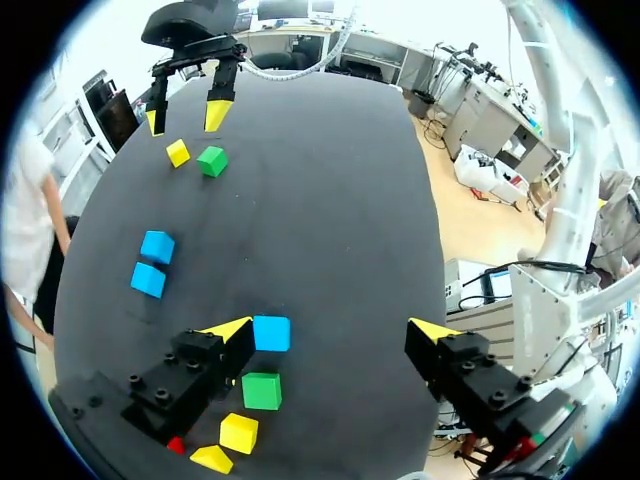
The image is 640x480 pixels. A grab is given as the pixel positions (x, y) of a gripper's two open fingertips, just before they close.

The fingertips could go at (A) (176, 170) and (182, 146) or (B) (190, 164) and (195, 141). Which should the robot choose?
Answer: A

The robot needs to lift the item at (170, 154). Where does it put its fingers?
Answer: [[167, 166], [192, 149]]

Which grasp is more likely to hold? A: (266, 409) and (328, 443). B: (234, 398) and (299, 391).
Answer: B

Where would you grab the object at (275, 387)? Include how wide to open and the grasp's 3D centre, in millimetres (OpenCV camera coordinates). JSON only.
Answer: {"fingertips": [[238, 385], [292, 389]], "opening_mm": 53, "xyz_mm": [-61, 135, 157]}

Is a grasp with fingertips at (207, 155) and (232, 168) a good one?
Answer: Yes

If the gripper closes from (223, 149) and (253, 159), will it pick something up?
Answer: No

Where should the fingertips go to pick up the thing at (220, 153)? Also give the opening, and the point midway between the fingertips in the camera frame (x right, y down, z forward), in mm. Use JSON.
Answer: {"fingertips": [[192, 181], [236, 152]], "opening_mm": 79, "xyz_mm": [-168, -114, 258]}

